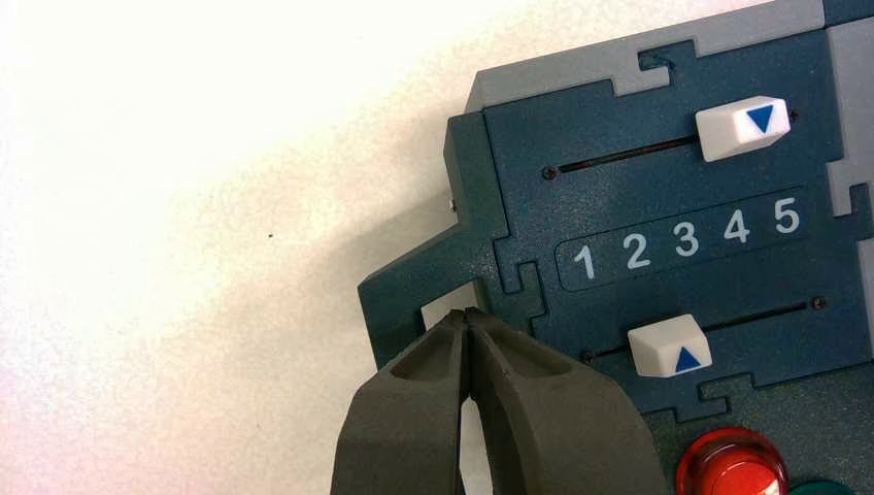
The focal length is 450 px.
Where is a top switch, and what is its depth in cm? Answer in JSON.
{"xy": [741, 126], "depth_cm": 12.0}
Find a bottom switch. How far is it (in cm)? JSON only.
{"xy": [669, 342], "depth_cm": 12.7}
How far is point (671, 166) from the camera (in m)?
0.132
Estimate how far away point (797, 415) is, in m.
0.139
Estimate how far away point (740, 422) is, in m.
0.140
